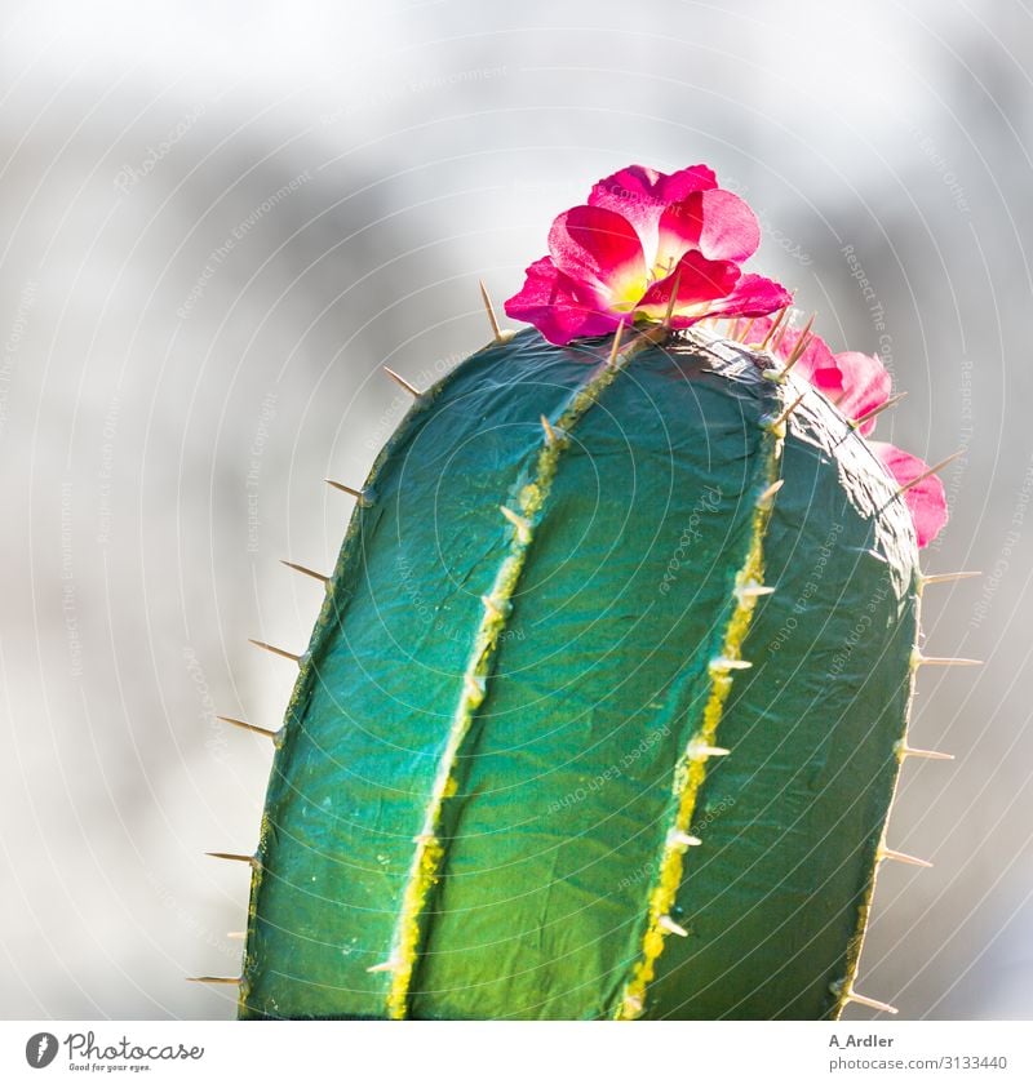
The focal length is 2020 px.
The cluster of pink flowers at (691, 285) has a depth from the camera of 16.4in.
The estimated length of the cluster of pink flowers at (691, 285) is 3.8in.
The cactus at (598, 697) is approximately 6.1in in width.
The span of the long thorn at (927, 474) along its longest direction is 0.7in.
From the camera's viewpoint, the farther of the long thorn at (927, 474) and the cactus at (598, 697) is the long thorn.
